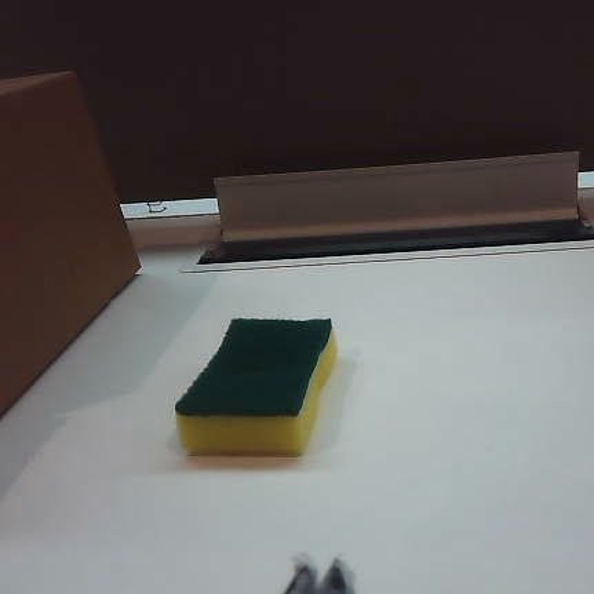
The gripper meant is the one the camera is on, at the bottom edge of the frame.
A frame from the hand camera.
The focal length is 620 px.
Question: Is the sponge at (261,386) on the left or right of the gripper as seen in the photo?
Answer: Left.

Question: Let me know the depth of the sponge at (261,386). Round it.
Answer: Approximately 14 inches.

